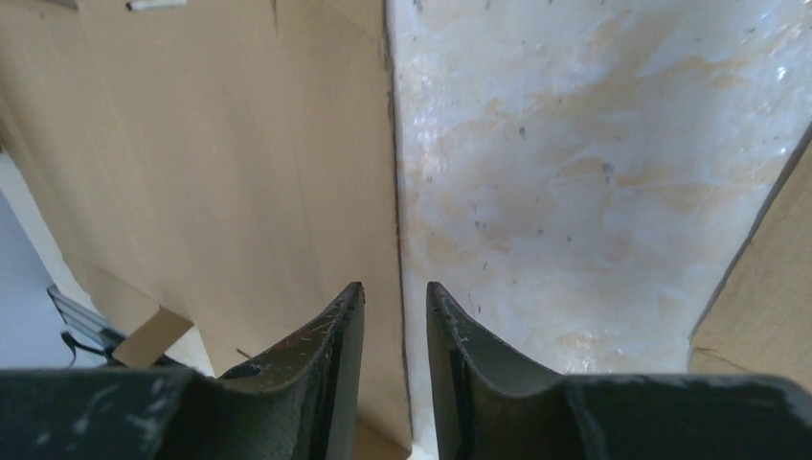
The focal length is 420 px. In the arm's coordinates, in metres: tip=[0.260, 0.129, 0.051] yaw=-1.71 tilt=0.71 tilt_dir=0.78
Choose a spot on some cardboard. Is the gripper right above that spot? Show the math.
Cardboard: pixel (198, 131)
Going straight down, the gripper lands at: (447, 247)
Gap right in the picture ~ -0.168 m
Gap up in the picture ~ 0.029 m
Picture right, in the arm's axes = (cos(yaw), sin(yaw)) = (cos(-1.71), sin(-1.71)) = (-0.139, -0.990)
Picture up, in the arm's axes = (-sin(yaw), cos(yaw)) = (0.990, -0.139)
Move = gap right * picture right + gap up * picture up = -0.168 * (-0.139, -0.990) + 0.029 * (0.990, -0.139) = (0.052, 0.162) m
Target = tip + move = (0.260, 0.129) + (0.052, 0.162) = (0.312, 0.291) m
Distance to move = sqrt(0.052**2 + 0.162**2) = 0.170 m
Lined up (within 0.02 m)? 0.170 >= 0.02, so no
